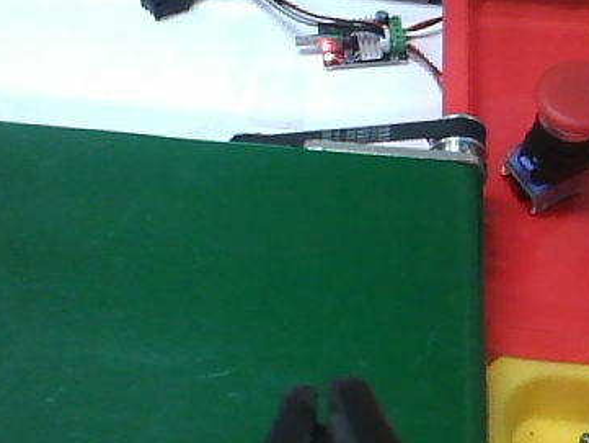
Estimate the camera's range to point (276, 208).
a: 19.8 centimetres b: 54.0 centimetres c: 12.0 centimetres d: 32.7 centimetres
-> d
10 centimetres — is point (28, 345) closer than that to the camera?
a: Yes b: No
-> b
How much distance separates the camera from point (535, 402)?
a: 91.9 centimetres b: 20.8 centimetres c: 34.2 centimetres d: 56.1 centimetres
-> c
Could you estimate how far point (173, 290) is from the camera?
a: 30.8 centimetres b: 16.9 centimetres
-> a
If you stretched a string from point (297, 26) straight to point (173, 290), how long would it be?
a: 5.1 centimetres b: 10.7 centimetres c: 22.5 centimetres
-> c
